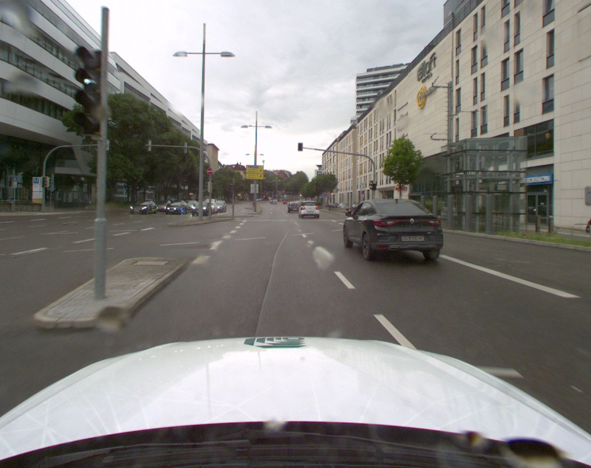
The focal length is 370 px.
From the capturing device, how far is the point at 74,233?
16971 mm

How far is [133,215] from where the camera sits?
31.8 metres

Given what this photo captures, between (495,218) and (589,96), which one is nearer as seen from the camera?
(495,218)

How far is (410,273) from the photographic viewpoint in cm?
816

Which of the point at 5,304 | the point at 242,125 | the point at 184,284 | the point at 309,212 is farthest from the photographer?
the point at 242,125

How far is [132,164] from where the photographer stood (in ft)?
150

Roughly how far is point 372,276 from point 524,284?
266 centimetres

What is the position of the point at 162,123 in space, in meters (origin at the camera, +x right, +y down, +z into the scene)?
(-19.68, -15.94, 51.45)

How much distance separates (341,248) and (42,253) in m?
9.37

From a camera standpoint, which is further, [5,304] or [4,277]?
[4,277]

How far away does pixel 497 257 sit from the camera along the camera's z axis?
10.3 metres

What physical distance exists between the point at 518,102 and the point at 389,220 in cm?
2989

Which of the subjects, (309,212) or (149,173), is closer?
(309,212)

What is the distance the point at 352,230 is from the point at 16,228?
17529 millimetres

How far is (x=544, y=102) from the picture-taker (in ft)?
92.1

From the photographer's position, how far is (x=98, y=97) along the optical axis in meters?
4.82

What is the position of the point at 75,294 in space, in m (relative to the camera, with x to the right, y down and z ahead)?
(-3.60, 0.96, 5.86)

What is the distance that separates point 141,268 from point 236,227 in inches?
523

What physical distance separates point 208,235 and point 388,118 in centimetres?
5854

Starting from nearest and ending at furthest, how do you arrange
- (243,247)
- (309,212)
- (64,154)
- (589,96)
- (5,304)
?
(5,304) < (243,247) < (589,96) < (309,212) < (64,154)

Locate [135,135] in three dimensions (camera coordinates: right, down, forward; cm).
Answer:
(-2291, -1376, 4946)

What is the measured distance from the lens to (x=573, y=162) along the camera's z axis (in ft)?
84.6

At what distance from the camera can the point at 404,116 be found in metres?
58.1
